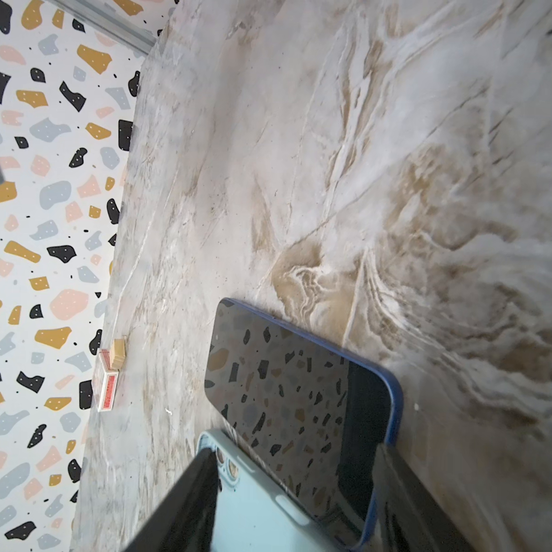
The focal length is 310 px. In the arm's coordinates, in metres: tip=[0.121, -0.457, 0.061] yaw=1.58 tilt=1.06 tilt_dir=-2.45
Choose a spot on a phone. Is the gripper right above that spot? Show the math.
Phone: pixel (311, 403)
Going straight down, the gripper lands at: (379, 448)
Gap right in the picture ~ -0.037 m
Gap up in the picture ~ 0.014 m
Picture right, in the arm's axes = (cos(yaw), sin(yaw)) = (cos(1.58), sin(1.58)) = (-0.009, 1.000)
Picture up, in the arm's axes = (-sin(yaw), cos(yaw)) = (-1.000, -0.009)
Move = gap right * picture right + gap up * picture up = -0.037 * (-0.009, 1.000) + 0.014 * (-1.000, -0.009) = (-0.014, -0.037) m
Goal = tip + move = (0.121, -0.457) + (-0.014, -0.037) = (0.107, -0.494) m
Length of the move = sqrt((-0.014)**2 + (-0.037)**2) = 0.040 m
Lined up (within 0.02 m)? 0.040 >= 0.02, so no
